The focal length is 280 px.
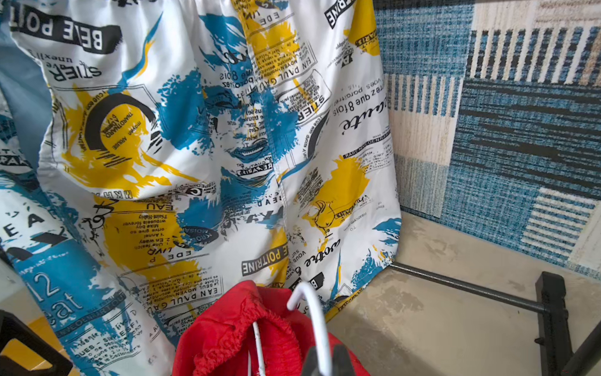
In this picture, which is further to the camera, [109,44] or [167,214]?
[167,214]

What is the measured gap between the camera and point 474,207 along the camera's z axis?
0.489m

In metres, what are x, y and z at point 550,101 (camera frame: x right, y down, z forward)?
(0.345, -0.110, 0.359)

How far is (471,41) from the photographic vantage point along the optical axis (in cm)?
39.9

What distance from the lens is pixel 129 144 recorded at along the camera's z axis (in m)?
0.281

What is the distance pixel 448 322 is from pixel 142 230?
0.408 metres

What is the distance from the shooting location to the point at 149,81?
26.8cm

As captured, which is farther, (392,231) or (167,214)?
(392,231)

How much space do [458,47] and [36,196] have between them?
52.9 cm

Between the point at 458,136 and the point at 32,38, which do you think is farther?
the point at 458,136

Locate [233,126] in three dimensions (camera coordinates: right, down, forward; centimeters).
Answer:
(-7.7, -6.6, 34.4)

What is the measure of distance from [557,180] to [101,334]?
597 mm

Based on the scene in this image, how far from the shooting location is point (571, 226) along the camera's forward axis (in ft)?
1.287

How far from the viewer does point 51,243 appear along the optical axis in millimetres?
247

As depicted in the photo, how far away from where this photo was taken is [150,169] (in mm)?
290

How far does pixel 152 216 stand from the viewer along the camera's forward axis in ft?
1.087

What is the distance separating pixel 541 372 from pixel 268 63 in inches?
18.18

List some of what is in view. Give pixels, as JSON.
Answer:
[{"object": "white hanger", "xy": [314, 305]}]
